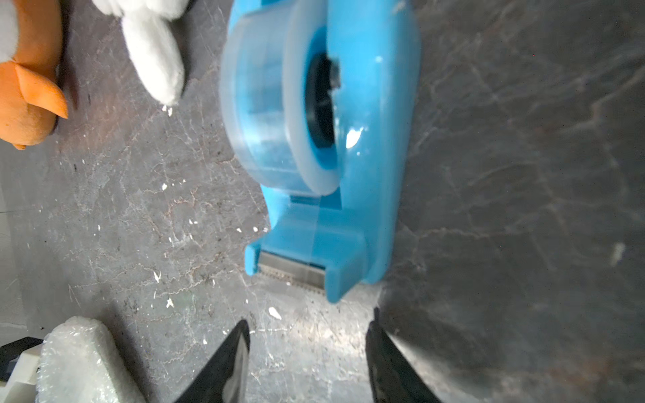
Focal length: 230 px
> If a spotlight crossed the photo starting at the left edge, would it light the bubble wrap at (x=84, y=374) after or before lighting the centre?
before
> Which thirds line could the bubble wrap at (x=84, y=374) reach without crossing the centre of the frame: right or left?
left
